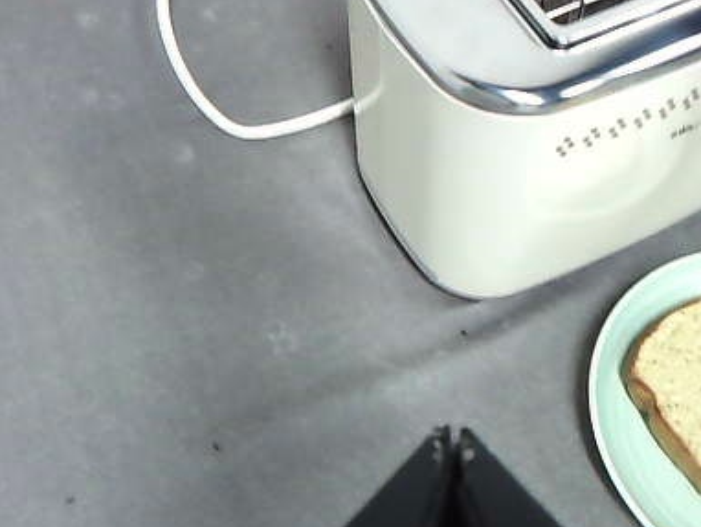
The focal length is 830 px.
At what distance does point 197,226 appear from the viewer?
524 mm

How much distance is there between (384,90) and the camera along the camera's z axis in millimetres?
399

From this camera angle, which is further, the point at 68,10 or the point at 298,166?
the point at 68,10

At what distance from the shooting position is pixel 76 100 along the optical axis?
1.912ft

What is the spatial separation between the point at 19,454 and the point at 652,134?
0.355 meters

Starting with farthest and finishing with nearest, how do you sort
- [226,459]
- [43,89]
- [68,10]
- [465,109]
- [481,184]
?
[68,10] > [43,89] > [226,459] > [481,184] > [465,109]

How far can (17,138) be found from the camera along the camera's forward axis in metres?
0.566

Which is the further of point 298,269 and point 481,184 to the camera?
point 298,269

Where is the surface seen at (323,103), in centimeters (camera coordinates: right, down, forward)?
(-1.7, -10.8, 57.5)

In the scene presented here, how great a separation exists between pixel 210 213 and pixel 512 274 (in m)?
0.196

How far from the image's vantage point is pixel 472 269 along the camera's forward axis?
440 mm

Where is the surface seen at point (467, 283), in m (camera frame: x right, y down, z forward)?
(0.064, 0.011, 0.455)

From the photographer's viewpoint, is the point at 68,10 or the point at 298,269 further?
the point at 68,10

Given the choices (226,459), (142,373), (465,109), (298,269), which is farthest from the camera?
(298,269)

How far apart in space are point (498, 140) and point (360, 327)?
17.2cm

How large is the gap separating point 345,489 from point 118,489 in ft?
0.376

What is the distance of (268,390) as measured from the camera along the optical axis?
0.463 m

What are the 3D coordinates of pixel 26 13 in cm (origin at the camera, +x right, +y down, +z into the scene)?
(-22.5, -17.5, 62.8)

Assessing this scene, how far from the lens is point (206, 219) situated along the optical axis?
1.726 feet

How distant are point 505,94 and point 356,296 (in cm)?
19.3

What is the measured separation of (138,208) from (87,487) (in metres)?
0.174

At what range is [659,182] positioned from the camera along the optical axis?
422 mm

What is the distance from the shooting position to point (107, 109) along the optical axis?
0.578 m
